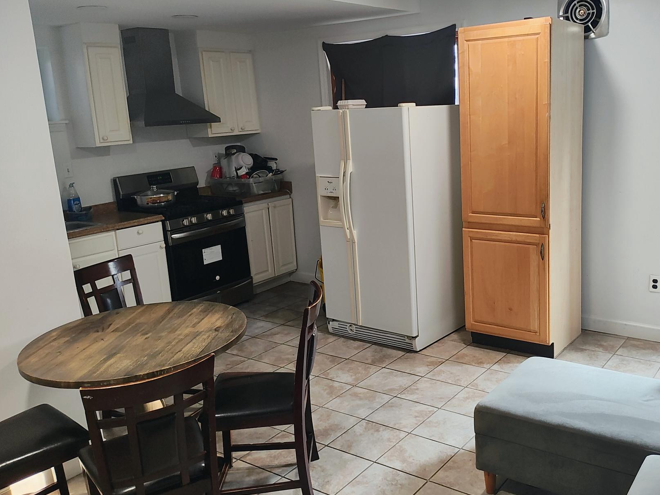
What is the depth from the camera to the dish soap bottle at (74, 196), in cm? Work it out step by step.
Opposite edges: (70, 182), (75, 213)
Physical size across the view ~ 24.7 cm
Size in pixels = sqrt((75 - 70)**2 + (213 - 182)**2) = 31 px
Focal length ~ 600 px
Depth = focal length * physical size / size in pixels = 600 * 24.7 / 31 = 478.1 cm
